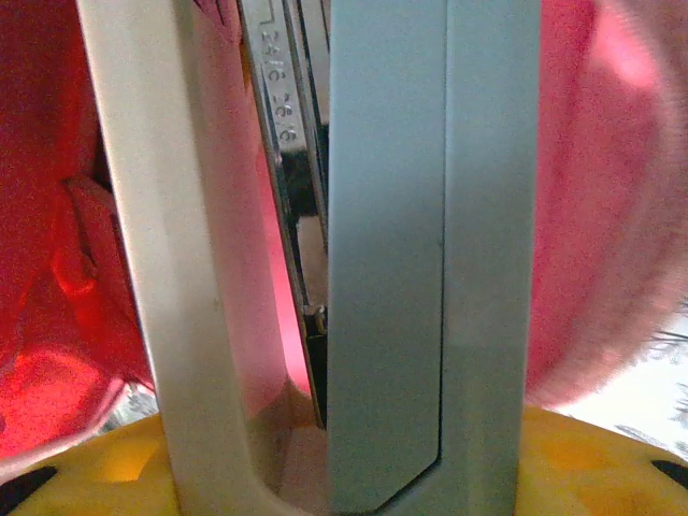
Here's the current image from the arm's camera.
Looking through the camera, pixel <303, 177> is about 7.5 centimetres away.
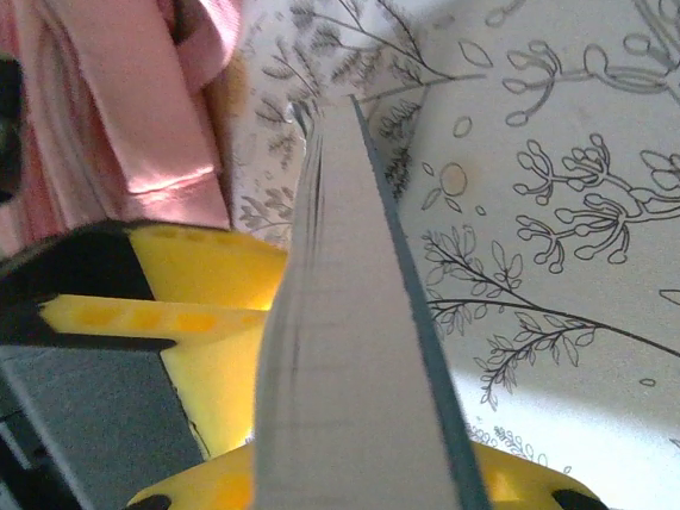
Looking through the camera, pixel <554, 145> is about 9.9 centimetres away.
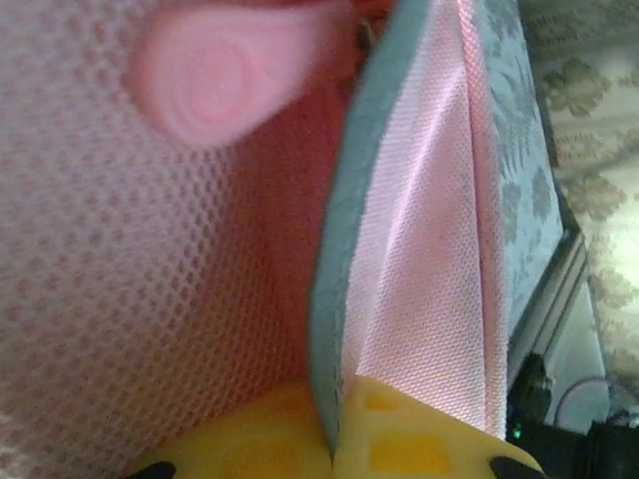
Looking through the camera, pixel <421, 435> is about 7.2 centimetres away.
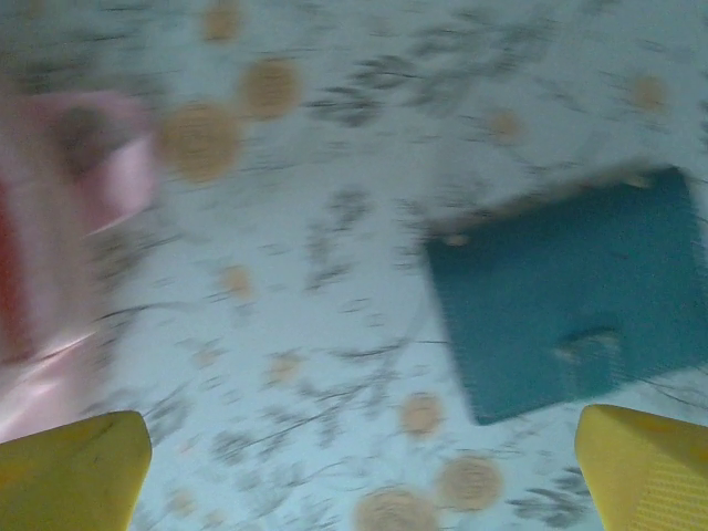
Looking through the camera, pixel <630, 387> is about 18.6 centimetres away.
